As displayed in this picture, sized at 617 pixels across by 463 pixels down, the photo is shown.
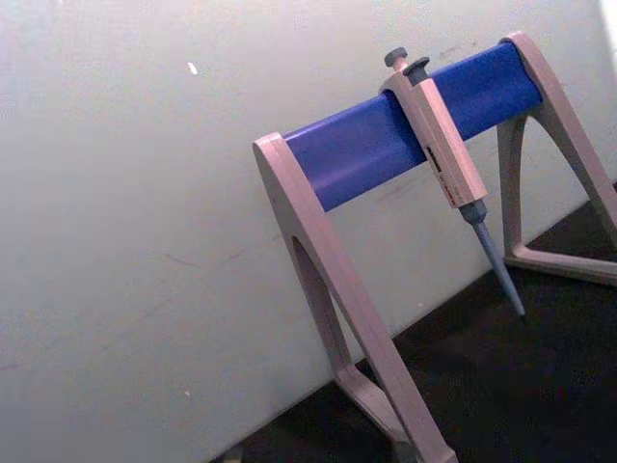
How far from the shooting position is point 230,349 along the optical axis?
442 mm

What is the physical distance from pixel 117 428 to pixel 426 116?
44.3cm

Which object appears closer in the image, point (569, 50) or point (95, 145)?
point (95, 145)

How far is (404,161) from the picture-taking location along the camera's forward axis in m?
0.302

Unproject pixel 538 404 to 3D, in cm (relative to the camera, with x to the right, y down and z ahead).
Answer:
(19.1, 15.0, 31.4)

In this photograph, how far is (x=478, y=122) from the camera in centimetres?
32.5

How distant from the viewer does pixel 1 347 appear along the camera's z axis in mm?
365

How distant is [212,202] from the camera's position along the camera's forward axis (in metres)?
0.415

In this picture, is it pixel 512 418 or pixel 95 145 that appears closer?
pixel 512 418

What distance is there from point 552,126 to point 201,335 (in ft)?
1.359

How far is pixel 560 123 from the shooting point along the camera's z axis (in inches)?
13.14

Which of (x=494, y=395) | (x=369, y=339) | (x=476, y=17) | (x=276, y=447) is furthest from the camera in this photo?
(x=476, y=17)

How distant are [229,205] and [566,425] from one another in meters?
0.362

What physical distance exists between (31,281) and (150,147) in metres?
0.173

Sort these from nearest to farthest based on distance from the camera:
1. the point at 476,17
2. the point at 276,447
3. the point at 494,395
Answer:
the point at 494,395
the point at 276,447
the point at 476,17

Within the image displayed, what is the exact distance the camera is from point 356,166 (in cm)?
29.1

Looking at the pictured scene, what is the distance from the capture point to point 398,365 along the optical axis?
0.280 metres

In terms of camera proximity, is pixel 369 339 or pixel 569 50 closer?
pixel 369 339

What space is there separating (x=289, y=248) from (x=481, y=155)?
335 millimetres

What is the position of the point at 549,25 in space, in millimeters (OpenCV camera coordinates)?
(354, -297, 558)

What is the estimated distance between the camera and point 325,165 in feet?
0.932

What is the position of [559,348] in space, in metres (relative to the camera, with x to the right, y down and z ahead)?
(0.234, 0.115, 0.352)

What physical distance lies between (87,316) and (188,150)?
0.200 m
